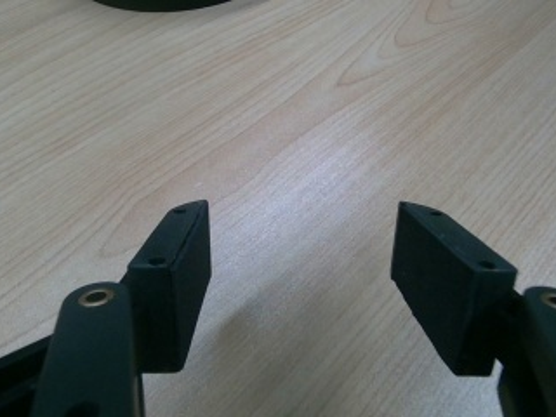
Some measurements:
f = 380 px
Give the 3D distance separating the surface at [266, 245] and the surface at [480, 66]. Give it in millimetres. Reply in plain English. I get 144 mm.
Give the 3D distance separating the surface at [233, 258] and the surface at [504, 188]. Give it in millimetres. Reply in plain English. I get 107 mm.
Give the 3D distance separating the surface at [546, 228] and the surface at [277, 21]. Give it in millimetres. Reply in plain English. I get 164 mm.
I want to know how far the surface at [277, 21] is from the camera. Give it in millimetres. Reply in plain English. Approximately 209 mm.
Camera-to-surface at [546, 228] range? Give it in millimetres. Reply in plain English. It's 138 mm away.
